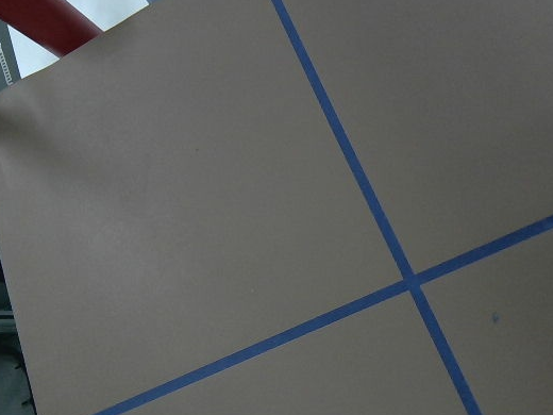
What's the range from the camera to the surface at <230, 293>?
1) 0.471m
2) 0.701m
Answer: 1
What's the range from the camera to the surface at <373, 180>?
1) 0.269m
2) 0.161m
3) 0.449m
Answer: 3
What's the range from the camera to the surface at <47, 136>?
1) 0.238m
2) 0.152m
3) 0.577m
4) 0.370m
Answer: 3
